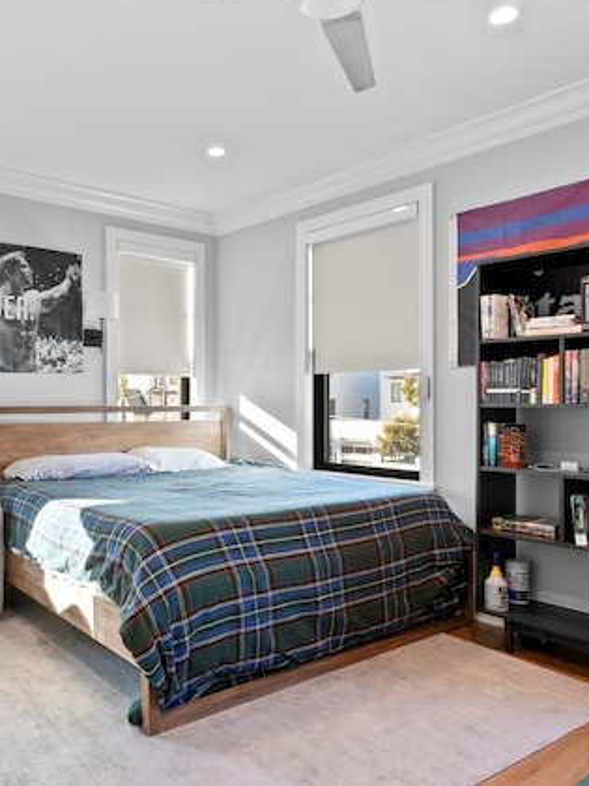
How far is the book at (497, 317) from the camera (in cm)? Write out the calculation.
Opposite edges: (494, 294), (494, 339)
Physical span ≈ 22.4 cm
Apparent span = 339 - 294 = 45 px
Focal length ≈ 690 px
Distance from the camera = focal length · physical span / apparent span = 690 · 22.4 / 45 = 343.5 cm
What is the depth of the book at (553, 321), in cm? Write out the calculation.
Opposite edges: (527, 322), (579, 320)
Physical span ≈ 24.2 cm
Apparent span = √((579 - 527)² + (322 - 320)²) = 52 px
Distance from the camera = focal length · physical span / apparent span = 690 · 24.2 / 52 = 321.1 cm
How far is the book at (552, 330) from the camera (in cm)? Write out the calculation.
Opposite edges: (523, 331), (582, 330)
Physical span ≈ 26.9 cm
Apparent span = √((582 - 523)² + (331 - 330)²) = 59 px
Distance from the camera = focal length · physical span / apparent span = 690 · 26.9 / 59 = 314.6 cm
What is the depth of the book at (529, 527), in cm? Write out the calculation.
Opposite edges: (491, 520), (558, 530)
Physical span ≈ 33.1 cm
Apparent span = √((558 - 491)² + (530 - 520)²) = 68 px
Distance from the camera = focal length · physical span / apparent span = 690 · 33.1 / 68 = 335.9 cm
